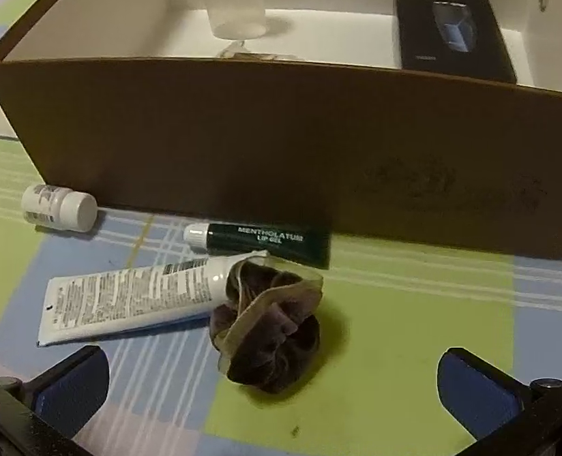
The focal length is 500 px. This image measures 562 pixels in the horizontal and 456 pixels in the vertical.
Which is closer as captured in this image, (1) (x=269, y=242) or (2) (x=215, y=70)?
(2) (x=215, y=70)

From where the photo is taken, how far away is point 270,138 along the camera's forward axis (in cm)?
23.5

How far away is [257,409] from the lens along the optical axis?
234mm

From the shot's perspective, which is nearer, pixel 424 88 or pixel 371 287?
pixel 424 88

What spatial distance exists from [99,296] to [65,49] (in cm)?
16.5

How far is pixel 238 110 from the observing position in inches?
8.82

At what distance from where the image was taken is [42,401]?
0.085 metres

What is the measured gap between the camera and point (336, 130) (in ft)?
0.728

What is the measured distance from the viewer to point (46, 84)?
23.1 cm

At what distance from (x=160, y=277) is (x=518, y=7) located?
1.182ft

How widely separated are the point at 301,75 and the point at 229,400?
156mm

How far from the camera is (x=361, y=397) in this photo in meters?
0.234

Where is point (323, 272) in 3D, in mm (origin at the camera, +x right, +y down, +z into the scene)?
(24, 24, 276)

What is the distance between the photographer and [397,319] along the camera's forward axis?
0.838 ft

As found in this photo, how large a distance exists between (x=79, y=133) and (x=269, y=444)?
0.190m

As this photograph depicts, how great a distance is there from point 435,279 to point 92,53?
0.901ft

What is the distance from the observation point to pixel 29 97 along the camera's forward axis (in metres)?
0.240

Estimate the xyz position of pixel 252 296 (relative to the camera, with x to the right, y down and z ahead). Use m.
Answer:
(-0.012, 0.030, 0.215)

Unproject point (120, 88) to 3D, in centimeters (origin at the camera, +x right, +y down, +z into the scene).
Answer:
(-7.7, -6.7, 22.5)

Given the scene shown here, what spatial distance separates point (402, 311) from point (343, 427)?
69 millimetres
